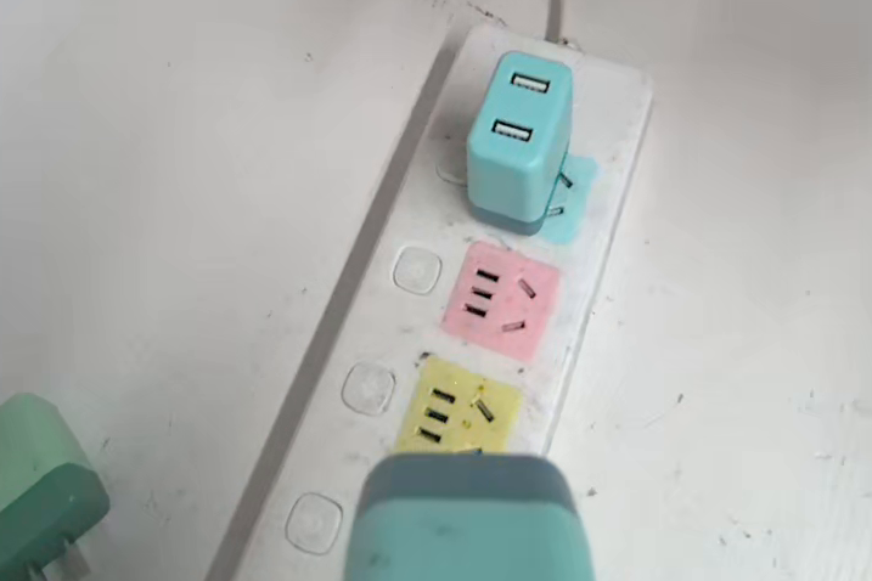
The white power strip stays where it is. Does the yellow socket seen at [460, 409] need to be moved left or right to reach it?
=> right
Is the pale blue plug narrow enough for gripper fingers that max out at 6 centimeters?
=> Yes
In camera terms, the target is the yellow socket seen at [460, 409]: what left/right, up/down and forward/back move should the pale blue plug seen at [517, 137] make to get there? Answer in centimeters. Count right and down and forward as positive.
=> [-1.8, 8.2, 1.3]
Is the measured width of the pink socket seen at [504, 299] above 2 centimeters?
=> Yes
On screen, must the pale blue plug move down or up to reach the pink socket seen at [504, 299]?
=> down
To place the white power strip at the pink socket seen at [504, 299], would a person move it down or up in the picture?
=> down
